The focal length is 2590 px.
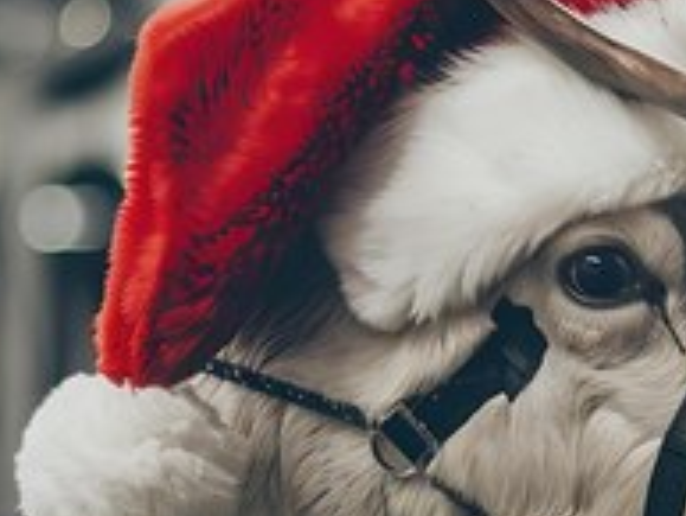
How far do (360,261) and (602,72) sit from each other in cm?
16

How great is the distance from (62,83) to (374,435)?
10.7 ft

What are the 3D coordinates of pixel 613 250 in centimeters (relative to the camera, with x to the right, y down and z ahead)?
(13, 0, 126)

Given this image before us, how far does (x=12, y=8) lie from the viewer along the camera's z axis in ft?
17.9

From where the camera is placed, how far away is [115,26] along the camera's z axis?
5227 millimetres

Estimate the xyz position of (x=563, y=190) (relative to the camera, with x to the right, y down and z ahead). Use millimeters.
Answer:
(106, -32, 1239)

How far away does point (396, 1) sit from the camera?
50.6 inches

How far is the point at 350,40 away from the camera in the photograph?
1.28 meters

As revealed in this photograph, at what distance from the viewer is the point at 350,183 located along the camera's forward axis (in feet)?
4.32

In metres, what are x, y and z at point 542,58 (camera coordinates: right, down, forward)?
(0.10, -0.10, 1.29)

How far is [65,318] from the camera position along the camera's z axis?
5.06 metres

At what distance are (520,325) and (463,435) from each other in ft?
0.20

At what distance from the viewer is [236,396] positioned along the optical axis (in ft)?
4.38

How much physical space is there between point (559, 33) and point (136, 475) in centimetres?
30

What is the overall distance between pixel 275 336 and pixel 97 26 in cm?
413

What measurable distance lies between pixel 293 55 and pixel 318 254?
0.11 metres

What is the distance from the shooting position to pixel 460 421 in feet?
4.14
